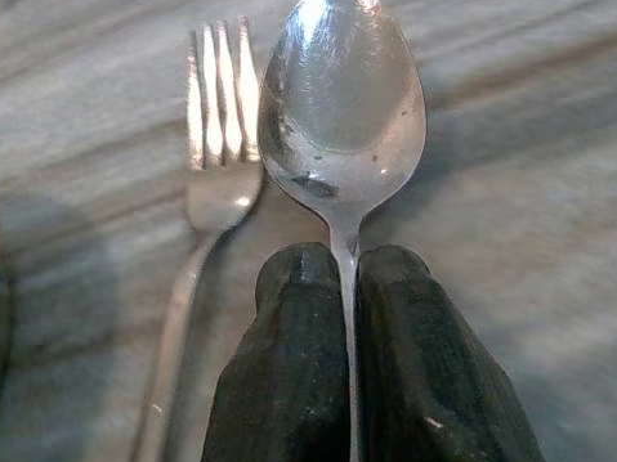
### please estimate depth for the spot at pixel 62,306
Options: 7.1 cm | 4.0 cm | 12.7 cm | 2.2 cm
12.7 cm

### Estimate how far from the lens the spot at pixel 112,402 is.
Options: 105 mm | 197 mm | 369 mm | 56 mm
105 mm

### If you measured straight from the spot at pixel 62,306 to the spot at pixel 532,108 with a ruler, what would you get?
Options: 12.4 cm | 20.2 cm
12.4 cm

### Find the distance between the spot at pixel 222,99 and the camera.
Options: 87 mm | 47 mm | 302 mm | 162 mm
162 mm

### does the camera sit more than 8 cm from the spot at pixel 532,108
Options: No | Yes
Yes

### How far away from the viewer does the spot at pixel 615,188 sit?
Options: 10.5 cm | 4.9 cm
10.5 cm

